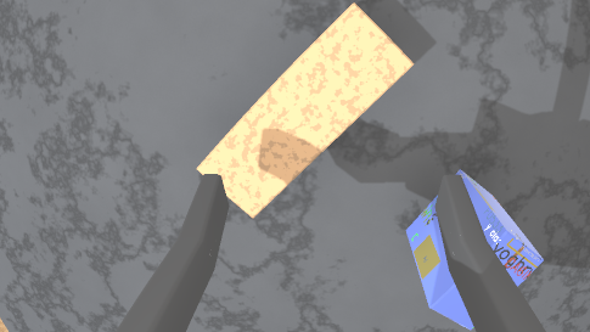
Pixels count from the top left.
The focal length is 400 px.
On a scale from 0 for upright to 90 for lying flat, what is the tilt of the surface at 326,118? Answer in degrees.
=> 90
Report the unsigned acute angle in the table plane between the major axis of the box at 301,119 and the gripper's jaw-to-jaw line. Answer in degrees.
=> 45
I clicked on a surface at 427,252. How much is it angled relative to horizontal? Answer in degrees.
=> 90
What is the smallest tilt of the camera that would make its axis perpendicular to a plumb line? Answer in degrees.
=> 68
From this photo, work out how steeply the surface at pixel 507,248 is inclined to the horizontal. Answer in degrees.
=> 0
